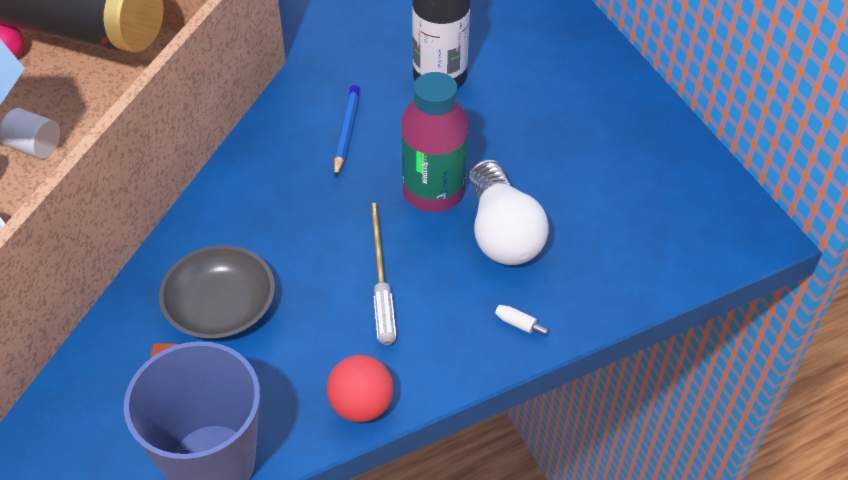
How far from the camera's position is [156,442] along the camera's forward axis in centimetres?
68.5

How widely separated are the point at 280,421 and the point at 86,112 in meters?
0.333

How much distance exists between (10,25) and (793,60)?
1.989 ft

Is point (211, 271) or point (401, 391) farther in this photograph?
point (211, 271)

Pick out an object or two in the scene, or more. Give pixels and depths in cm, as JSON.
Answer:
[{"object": "pencil", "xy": [346, 127], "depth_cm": 88.9}, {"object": "bowl", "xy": [216, 291], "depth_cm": 79.3}]

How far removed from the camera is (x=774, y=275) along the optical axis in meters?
0.814

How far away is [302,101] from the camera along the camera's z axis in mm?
919

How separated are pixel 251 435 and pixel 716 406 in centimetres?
55.7

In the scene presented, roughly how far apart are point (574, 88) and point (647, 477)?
0.541 m

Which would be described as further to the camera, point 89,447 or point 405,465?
point 405,465

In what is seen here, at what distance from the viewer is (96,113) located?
35.62 inches

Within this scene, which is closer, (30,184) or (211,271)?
(211,271)

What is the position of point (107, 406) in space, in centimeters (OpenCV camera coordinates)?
(-20.9, 11.0, 73.9)

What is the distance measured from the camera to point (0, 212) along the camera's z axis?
2.752ft

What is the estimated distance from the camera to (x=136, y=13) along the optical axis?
861 millimetres

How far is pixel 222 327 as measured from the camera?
2.537 ft

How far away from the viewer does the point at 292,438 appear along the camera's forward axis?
0.725 m

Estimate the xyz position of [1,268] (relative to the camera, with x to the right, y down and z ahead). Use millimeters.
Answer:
(-255, 17, 677)
